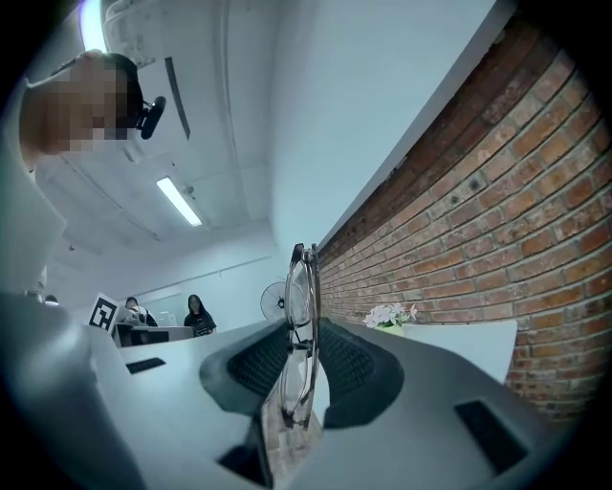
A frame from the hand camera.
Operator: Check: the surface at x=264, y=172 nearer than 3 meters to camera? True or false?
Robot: True.
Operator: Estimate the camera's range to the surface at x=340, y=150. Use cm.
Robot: Looks like 58.7 centimeters.
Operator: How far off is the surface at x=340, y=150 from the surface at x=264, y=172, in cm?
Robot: About 190.0 centimeters.
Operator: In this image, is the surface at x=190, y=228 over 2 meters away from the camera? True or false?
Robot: True.
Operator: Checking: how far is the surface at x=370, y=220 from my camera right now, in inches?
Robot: Depth: 29.1 inches.
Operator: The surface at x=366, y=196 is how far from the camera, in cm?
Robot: The depth is 63.6 centimeters.
